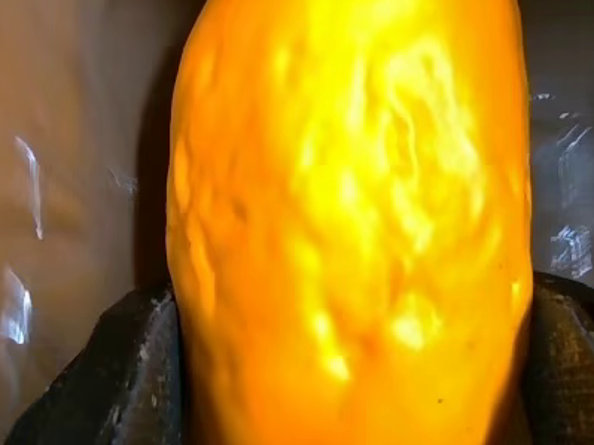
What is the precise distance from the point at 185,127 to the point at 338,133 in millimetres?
22

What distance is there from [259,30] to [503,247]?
4.0 cm

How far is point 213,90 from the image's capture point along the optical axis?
74 millimetres

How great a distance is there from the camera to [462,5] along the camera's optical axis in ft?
0.238

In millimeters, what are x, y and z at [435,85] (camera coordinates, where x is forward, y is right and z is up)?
(71, 16, 16)

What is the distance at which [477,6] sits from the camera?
0.243 feet

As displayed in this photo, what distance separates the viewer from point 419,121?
70 mm

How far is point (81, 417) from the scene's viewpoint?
63 mm

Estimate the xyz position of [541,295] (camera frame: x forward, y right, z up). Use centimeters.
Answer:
(7.9, 3.3, -1.0)

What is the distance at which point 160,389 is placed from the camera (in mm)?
75

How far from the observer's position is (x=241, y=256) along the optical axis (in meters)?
0.071

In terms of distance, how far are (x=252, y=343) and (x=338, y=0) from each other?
1.65 inches

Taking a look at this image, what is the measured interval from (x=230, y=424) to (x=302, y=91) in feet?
0.139

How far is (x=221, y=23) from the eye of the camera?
0.249 feet

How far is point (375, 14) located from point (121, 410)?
5.4cm

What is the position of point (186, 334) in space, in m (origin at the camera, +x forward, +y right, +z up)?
(0.079, -0.015, -0.015)

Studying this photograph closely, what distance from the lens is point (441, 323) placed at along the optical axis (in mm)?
70

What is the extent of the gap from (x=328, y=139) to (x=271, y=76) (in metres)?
0.010
